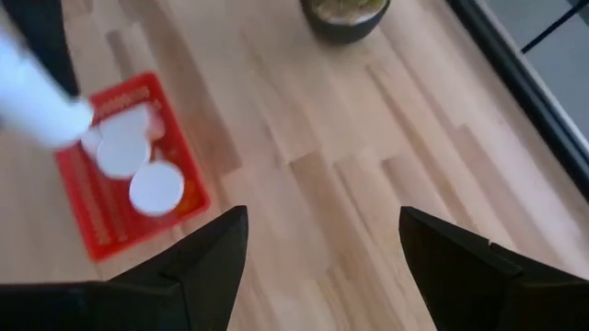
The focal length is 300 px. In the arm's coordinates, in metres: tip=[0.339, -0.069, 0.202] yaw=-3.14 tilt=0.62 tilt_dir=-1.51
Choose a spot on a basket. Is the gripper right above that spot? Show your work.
Basket: pixel (93, 221)
Going straight down, the gripper lands at: (318, 236)
Error right in the picture ≈ -0.206 m
Error up in the picture ≈ 0.011 m
Picture right, in the arm's axes = (cos(yaw), sin(yaw)) = (cos(-3.14), sin(-3.14)) = (-1.000, -0.002)
Picture up, in the arm's axes = (-sin(yaw), cos(yaw)) = (0.002, -1.000)
Move = error right × picture right + error up × picture up = -0.206 × (-1.000, -0.002) + 0.011 × (0.002, -1.000) = (0.206, -0.011) m
Target = tip + move = (0.339, -0.069) + (0.206, -0.011) = (0.545, -0.080) m
Distance to move = √(0.206² + (-0.011)²) = 0.206 m
Lined up (within 0.02 m)? 0.206 ≥ 0.02, so no
